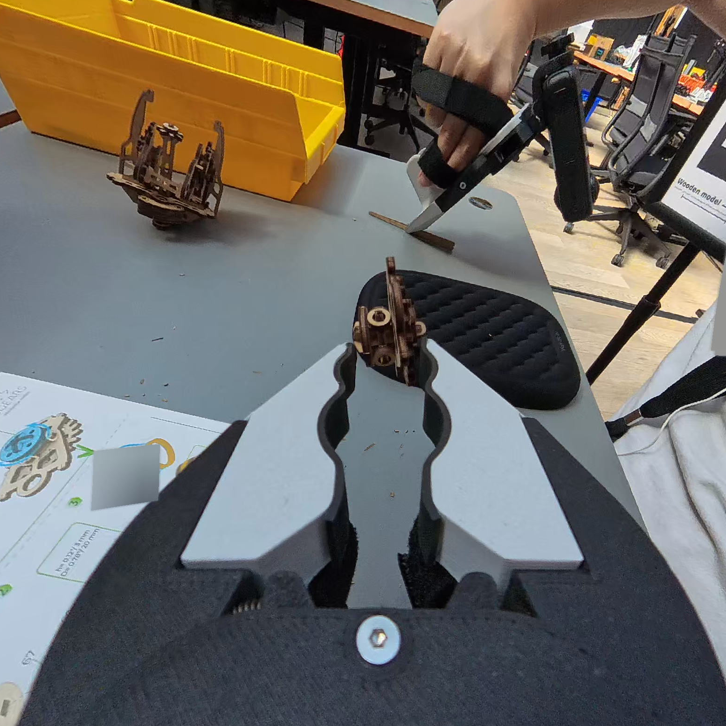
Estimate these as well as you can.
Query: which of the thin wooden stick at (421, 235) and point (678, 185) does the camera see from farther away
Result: point (678, 185)
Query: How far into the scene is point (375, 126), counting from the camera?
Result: 294.6 cm
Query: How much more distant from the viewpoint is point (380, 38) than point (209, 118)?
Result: 98.3 cm
